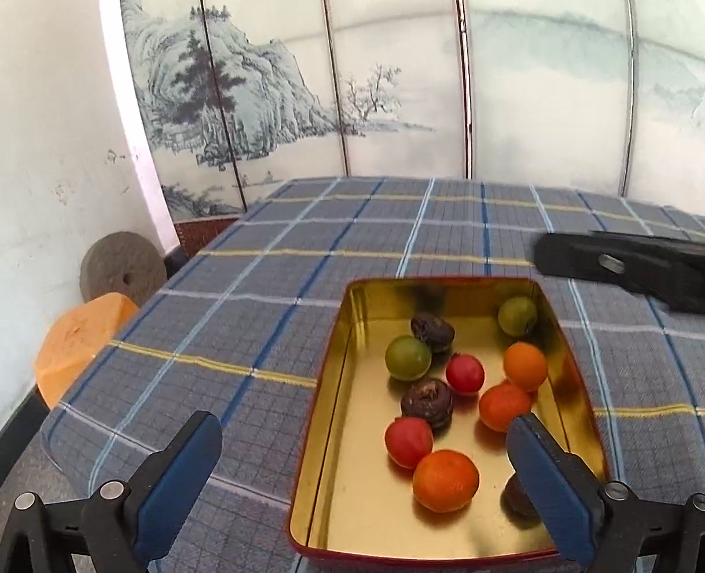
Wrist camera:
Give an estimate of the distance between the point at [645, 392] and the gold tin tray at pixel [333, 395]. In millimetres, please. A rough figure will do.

268mm.

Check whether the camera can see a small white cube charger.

Nope.

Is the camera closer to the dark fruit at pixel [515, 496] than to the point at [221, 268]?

Yep.

